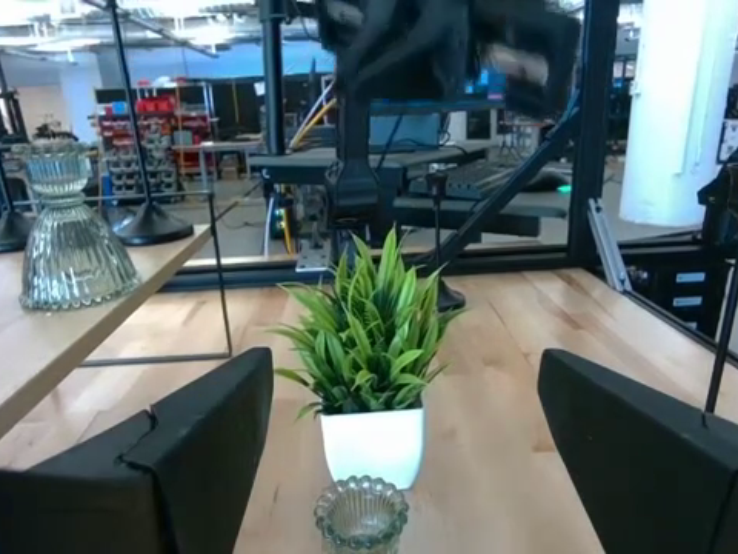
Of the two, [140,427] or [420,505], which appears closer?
[140,427]

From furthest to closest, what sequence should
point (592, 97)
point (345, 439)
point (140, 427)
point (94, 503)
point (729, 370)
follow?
point (592, 97) > point (729, 370) > point (345, 439) > point (140, 427) > point (94, 503)

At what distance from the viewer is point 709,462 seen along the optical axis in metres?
0.062

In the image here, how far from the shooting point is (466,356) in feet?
1.448

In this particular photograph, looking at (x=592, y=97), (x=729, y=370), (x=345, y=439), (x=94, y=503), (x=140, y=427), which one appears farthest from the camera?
(x=592, y=97)

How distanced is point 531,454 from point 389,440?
10.2 centimetres

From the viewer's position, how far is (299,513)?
291mm

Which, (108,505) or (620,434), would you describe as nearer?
(108,505)

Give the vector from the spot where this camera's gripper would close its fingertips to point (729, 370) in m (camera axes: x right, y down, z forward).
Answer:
(0.286, 0.056, 0.296)

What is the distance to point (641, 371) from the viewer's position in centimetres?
40.7

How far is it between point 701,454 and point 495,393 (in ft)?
1.108

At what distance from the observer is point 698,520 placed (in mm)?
64

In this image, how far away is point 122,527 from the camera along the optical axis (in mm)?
52

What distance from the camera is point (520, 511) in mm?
286

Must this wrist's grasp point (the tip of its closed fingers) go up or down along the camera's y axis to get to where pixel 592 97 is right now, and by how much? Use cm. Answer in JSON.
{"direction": "up", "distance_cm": 25.3}

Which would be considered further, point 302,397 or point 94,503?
point 302,397

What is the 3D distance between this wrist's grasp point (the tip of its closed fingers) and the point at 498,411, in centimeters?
28.5

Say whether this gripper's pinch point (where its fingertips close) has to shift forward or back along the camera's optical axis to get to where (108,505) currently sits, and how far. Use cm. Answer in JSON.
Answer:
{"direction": "back", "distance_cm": 6.0}

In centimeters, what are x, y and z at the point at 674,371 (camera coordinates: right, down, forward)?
(24.8, 7.7, 40.4)

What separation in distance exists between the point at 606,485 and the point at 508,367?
351mm

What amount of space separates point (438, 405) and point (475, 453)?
5.5 cm

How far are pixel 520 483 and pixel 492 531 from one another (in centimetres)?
4.1

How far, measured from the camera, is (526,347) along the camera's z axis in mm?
449

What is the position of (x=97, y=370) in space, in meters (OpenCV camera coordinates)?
(-0.246, 0.084, 0.444)

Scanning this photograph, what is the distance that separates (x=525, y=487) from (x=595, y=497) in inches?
9.46

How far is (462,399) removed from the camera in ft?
1.262

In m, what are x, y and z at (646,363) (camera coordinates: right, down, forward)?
(0.231, 0.073, 0.415)
